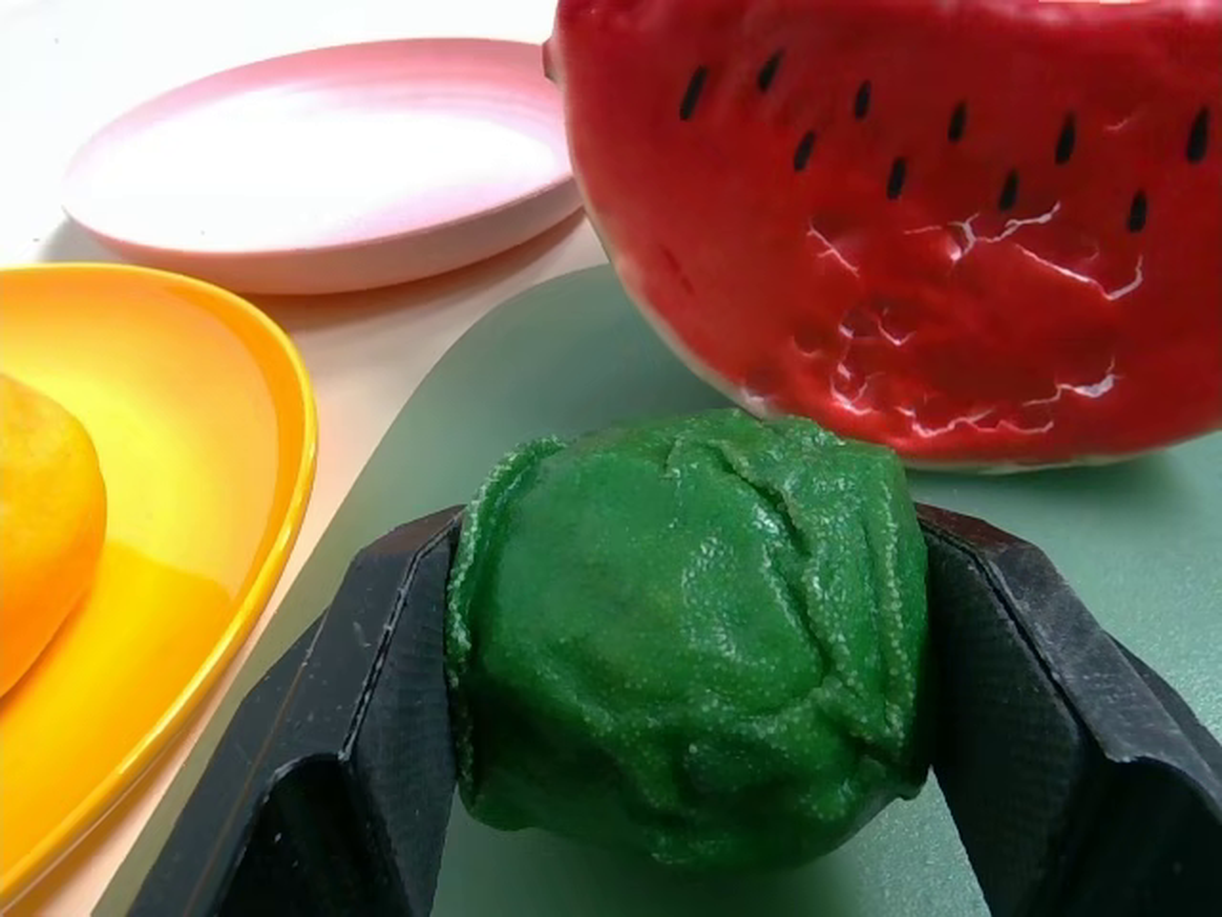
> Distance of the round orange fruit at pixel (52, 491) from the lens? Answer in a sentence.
Relative to the camera, the round orange fruit at pixel (52, 491) sits at a depth of 0.125 metres.
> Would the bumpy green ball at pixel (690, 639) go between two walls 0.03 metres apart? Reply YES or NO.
NO
